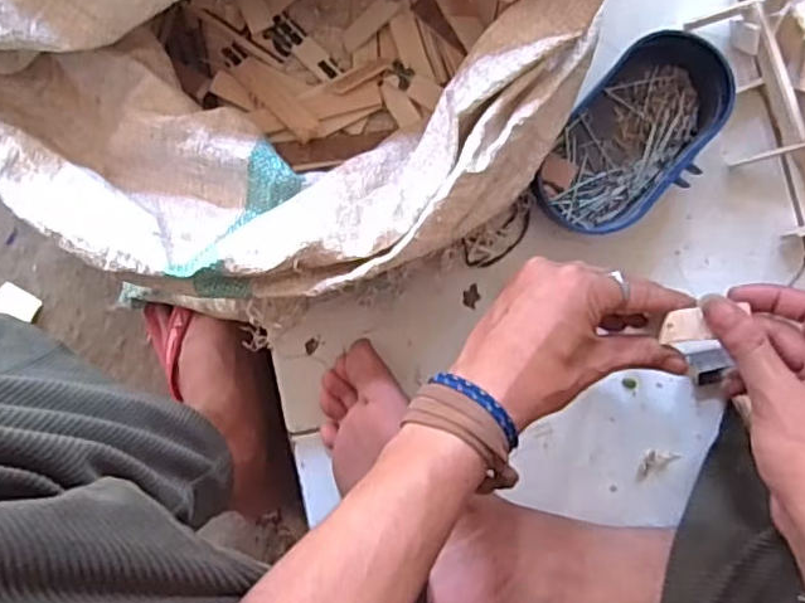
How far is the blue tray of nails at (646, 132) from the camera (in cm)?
52.0
